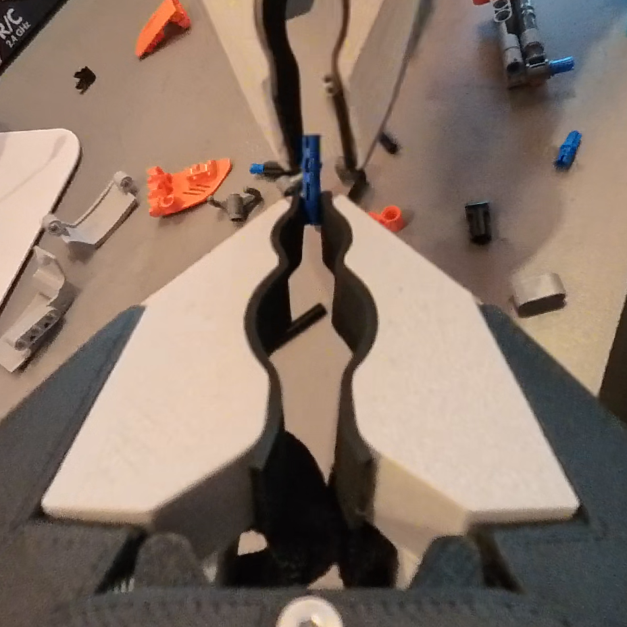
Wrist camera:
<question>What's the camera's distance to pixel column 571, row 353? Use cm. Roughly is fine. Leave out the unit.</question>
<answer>17</answer>
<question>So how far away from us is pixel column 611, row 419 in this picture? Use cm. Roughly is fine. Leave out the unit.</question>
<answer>8</answer>
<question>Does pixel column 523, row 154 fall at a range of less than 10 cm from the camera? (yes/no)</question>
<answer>No</answer>
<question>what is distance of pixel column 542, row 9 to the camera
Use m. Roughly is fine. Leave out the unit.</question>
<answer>0.23</answer>
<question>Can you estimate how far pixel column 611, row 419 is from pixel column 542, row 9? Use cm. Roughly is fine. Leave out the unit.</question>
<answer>22</answer>
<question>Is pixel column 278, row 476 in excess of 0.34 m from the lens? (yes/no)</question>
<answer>No</answer>
